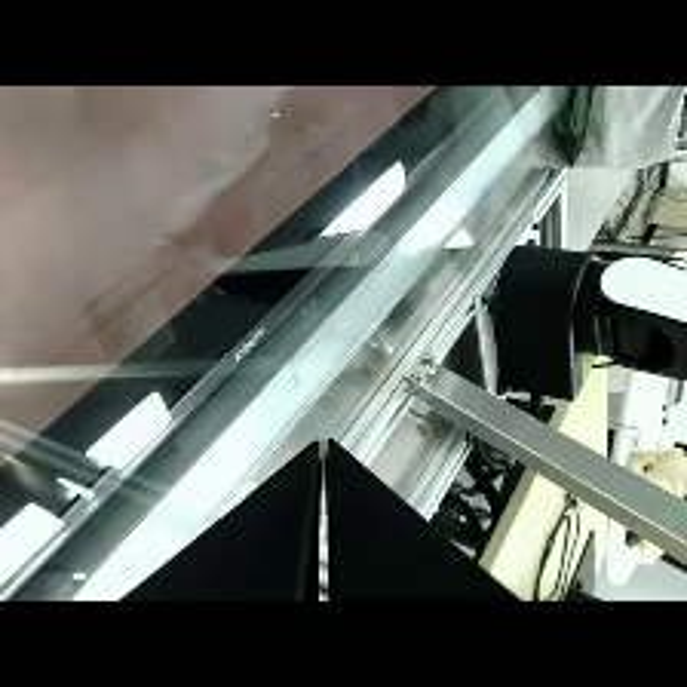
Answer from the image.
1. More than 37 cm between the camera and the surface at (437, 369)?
Yes.
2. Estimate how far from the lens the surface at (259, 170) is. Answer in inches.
Maybe 16.6 in.
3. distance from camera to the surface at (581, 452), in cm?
Maybe 47.0 cm.
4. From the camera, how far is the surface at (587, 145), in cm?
I'd estimate 83.2 cm.
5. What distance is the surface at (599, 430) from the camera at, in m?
Maybe 1.046 m.
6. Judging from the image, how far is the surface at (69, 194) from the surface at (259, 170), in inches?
About 5.2 in apart.
